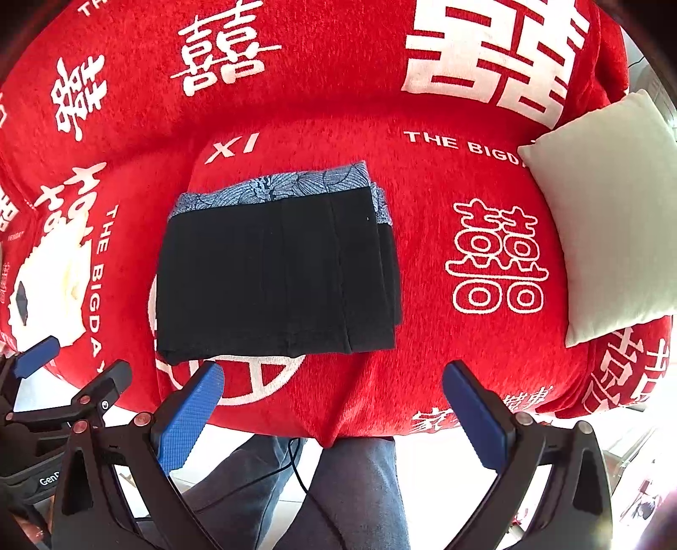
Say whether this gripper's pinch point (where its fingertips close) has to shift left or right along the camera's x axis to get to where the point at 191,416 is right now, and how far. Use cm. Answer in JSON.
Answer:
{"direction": "left", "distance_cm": 5.9}

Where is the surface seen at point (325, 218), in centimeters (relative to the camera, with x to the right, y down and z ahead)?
(-0.7, -6.9, 25.8)

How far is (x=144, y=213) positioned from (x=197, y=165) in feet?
0.445

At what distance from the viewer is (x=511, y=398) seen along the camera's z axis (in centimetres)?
30.2

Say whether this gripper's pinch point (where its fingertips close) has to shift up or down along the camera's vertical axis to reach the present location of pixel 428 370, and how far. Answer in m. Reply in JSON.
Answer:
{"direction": "down", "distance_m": 0.069}

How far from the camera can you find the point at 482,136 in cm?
36.6

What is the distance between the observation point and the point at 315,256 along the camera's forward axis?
253 mm

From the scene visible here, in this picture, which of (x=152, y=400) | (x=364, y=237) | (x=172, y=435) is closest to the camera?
(x=172, y=435)

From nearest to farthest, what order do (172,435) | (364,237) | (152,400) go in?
(172,435) < (364,237) < (152,400)

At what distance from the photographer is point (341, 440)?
0.331 meters

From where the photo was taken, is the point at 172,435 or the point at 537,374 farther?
the point at 537,374

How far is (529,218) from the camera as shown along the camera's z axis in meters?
0.327

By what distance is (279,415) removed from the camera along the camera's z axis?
31.0cm

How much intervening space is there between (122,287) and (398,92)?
22.20 inches

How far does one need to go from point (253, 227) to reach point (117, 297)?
31.2 cm

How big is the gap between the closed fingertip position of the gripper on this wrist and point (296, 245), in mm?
154

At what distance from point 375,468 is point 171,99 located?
648 mm

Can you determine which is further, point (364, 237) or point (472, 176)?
point (472, 176)

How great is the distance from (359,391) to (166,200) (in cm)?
45.2

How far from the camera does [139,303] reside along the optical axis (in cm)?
34.7

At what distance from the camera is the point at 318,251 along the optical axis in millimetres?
253

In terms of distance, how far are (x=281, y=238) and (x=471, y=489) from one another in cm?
115.4

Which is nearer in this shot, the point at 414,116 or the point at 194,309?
the point at 194,309

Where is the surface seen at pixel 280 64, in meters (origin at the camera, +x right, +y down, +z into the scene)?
(-0.075, -0.318, 0.267)

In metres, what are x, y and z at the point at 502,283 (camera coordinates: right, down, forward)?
(0.235, -0.005, 0.307)

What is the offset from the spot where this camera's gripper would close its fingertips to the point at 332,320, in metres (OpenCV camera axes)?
(-0.001, -0.006, 0.108)

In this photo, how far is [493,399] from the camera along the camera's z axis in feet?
0.262
